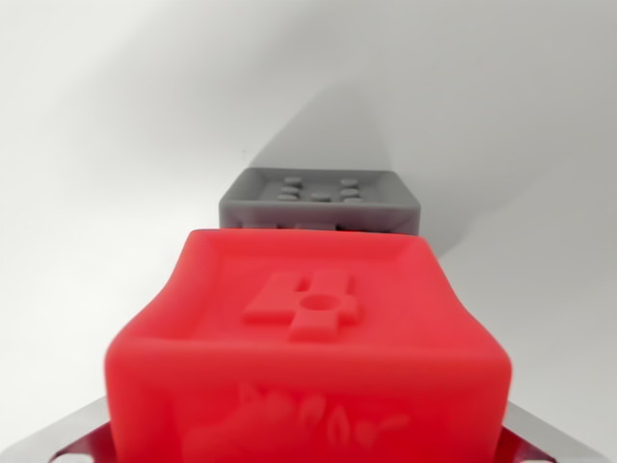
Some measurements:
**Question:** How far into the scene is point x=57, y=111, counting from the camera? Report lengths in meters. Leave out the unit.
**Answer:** 0.176

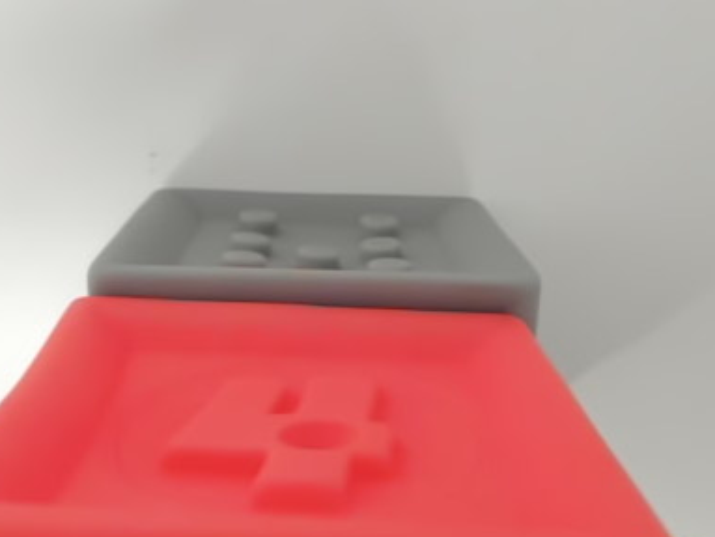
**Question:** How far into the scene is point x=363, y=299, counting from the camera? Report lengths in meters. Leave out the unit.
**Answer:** 0.115

